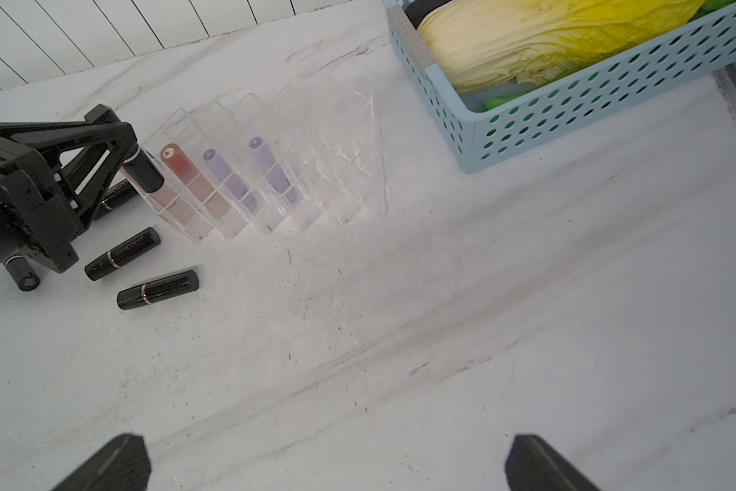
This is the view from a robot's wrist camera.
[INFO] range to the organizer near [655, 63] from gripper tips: 36cm.
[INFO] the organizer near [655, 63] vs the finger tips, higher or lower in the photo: Higher.
